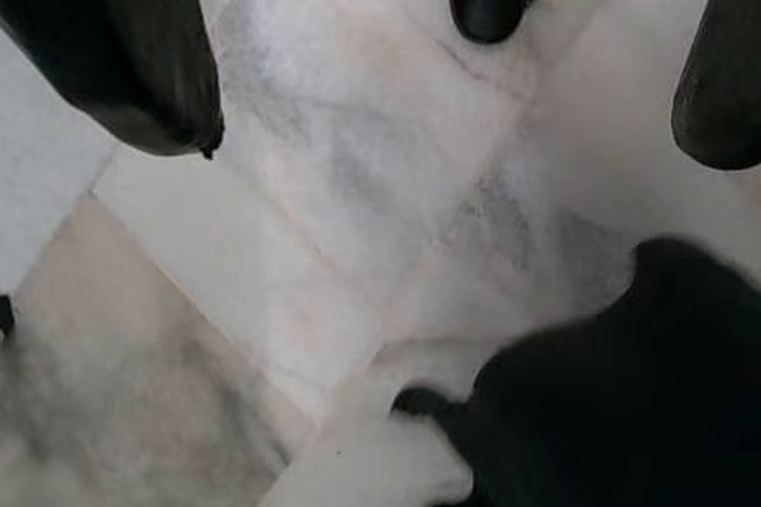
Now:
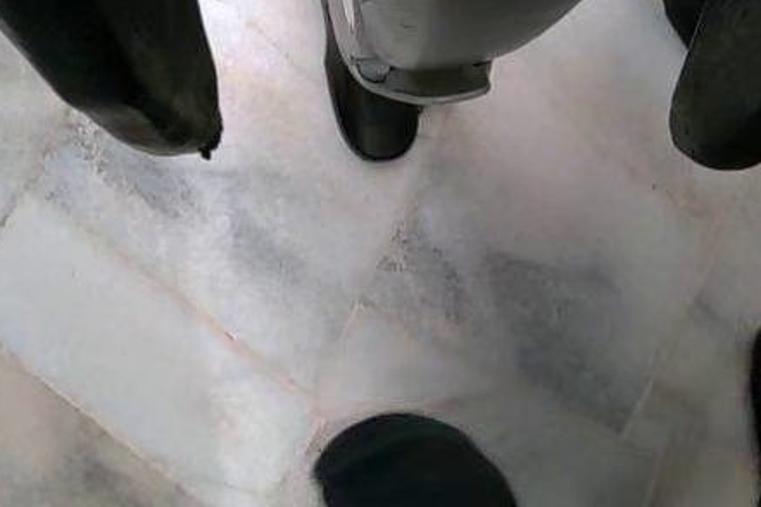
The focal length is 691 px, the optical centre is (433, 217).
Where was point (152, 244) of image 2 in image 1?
[262, 159]
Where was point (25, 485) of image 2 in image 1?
[133, 349]
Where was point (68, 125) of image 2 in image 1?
hidden
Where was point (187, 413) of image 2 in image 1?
[274, 311]
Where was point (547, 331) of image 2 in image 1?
[603, 291]
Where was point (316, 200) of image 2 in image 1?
[411, 141]
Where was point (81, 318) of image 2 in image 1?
[194, 215]
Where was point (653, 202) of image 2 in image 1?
[723, 187]
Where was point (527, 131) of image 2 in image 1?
[614, 104]
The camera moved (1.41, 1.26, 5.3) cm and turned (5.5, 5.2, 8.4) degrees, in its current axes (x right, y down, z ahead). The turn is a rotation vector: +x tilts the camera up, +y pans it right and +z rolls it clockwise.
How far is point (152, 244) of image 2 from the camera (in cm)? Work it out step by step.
Same point in image 1: (262, 159)
Lens distortion: small
With the camera's turn undone = (262, 159) rotated by (-5.5, -5.2, -8.4) degrees = (192, 256)
Disparity in x = 192 - 152 = 40 px
Pixels from centre = 192 - 433 = -241 px
Depth = (focal length · move right - pixels from centre · move ahead) / disparity = (691 · 1.41 - (-241) · 5.3) / 40 = (974.31 - (-1277.3)) / 40 = 2251.61 / 40 = 56.3 cm
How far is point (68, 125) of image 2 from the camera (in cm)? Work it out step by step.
Same point in image 1: hidden, so can't triangulate
Estimated depth ≈ 54.5 cm
